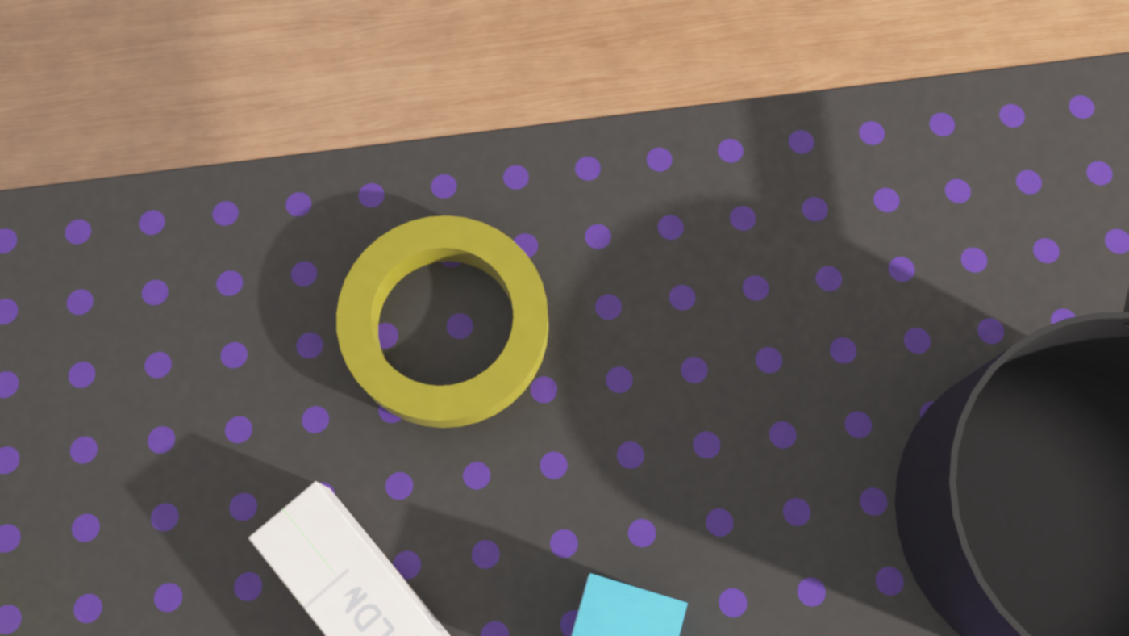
depth from camera for the point at (90, 52) 63.7 inches
How much farther into the scene does the point at (99, 79) lie than the point at (397, 412)? 40.0 inches
Could you estimate how far the point at (1048, 327) is from the camera? 20.6 inches
Camera distance of the point at (1118, 539)? 23.2 inches
what's the real distance the point at (99, 79) to the point at (639, 587) 52.4 inches
I need the actual distance from the point at (1118, 539) to the point at (90, 52), not the on-screen one. 59.1 inches
